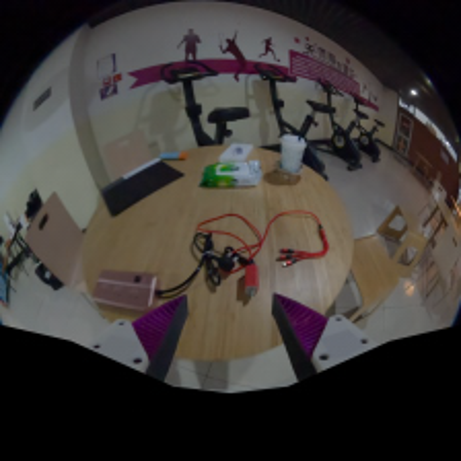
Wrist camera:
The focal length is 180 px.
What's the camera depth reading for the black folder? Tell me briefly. 60 cm from the camera.
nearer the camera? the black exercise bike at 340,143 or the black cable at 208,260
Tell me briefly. The black cable is closest.
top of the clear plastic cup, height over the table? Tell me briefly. Its top is 15 cm up.
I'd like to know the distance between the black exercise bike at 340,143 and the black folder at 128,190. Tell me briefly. I'd say 325 cm.
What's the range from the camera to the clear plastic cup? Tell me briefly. Its depth is about 52 cm.
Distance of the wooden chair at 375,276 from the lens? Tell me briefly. The wooden chair at 375,276 sits about 66 cm away.
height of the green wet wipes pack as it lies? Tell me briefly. I'd say 5 cm.
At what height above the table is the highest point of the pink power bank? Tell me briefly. Its top is 3 cm up.
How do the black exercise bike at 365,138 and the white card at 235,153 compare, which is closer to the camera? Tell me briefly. The nearer one is the white card.
